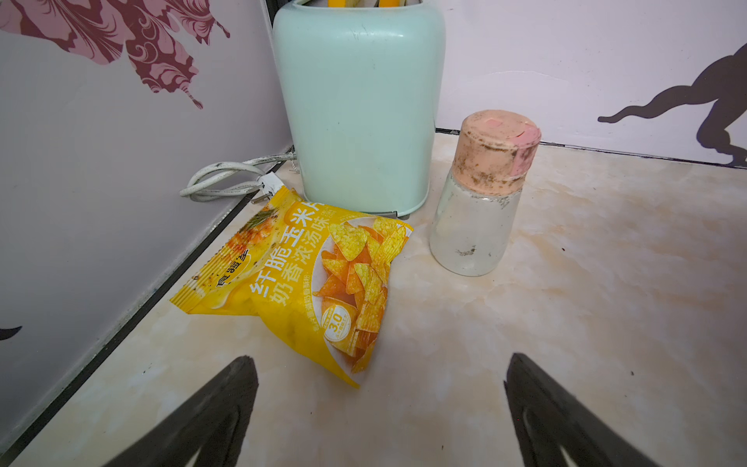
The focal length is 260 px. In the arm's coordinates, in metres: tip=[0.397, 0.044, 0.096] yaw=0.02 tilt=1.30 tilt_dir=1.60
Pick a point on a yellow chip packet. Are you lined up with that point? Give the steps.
Yellow chip packet: pixel (307, 280)
Spot straight below the gripper: (378, 428)
Offset right in the picture ≈ -0.046 m
Offset up in the picture ≈ 0.067 m
Picture right, in the arm's axes = (cos(yaw), sin(yaw)) = (cos(0.02), sin(0.02)) = (1.000, 0.020)
Picture up, in the arm's axes = (-sin(yaw), cos(yaw)) = (-0.020, 1.000)
Move = offset right · picture right + offset up · picture up = -0.046 · (1.000, 0.020) + 0.067 · (-0.020, 1.000) = (-0.047, 0.066) m
Target = tip + move = (0.397, 0.044) + (-0.047, 0.066) = (0.350, 0.110) m
Length of the move = √((-0.047)² + 0.066²) = 0.081 m
Lined up (within 0.02 m)? 0.081 ≥ 0.02, so no
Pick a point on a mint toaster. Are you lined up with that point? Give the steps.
Mint toaster: pixel (355, 113)
Spot straight below the gripper: (378, 428)
Offset right in the picture ≈ -0.015 m
Offset up in the picture ≈ 0.153 m
Picture right, in the arm's axes = (cos(yaw), sin(yaw)) = (cos(0.02), sin(0.02)) = (1.000, 0.020)
Picture up, in the arm's axes = (-sin(yaw), cos(yaw)) = (-0.020, 1.000)
Move = offset right · picture right + offset up · picture up = -0.015 · (1.000, 0.020) + 0.153 · (-0.020, 1.000) = (-0.018, 0.153) m
Target = tip + move = (0.397, 0.044) + (-0.018, 0.153) = (0.379, 0.197) m
Length of the move = √((-0.018)² + 0.153²) = 0.154 m
Lined up (within 0.02 m)? 0.154 ≥ 0.02, so no
